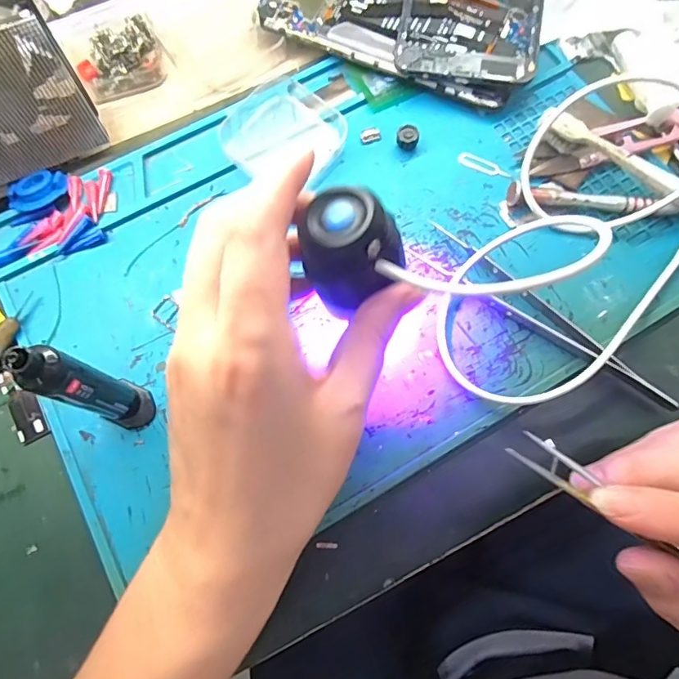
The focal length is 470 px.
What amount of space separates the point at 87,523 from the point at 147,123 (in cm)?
24.5

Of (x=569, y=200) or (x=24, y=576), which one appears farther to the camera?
(x=569, y=200)

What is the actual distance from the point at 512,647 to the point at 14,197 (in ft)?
1.540

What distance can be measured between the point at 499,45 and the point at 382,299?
0.739ft

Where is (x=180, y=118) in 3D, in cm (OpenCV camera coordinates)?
(-10.4, -14.4, 30.8)

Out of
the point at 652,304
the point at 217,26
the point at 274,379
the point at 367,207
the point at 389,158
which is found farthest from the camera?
the point at 217,26

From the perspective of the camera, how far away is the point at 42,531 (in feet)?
0.755

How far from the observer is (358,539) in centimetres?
22.9

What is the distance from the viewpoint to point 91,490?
0.765 ft

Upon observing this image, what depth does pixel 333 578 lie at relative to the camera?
0.735 feet

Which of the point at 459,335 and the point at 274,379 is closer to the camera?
the point at 274,379

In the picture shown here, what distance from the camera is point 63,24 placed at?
0.316 m

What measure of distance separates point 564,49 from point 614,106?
51mm

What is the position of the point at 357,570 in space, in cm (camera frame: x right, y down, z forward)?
(0.8, 11.1, 22.6)

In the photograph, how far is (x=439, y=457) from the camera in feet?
0.787

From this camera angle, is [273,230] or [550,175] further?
[550,175]

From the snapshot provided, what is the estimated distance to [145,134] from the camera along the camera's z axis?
0.304 metres

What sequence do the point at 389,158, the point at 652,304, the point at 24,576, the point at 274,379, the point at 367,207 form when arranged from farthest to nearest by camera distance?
the point at 389,158 > the point at 652,304 > the point at 24,576 > the point at 367,207 > the point at 274,379

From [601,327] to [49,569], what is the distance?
310 mm

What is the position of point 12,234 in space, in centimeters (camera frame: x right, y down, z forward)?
(-19.2, -6.2, 27.2)

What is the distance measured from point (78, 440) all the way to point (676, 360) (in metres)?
0.316

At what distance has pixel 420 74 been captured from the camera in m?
0.293

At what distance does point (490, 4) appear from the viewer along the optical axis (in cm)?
31.4
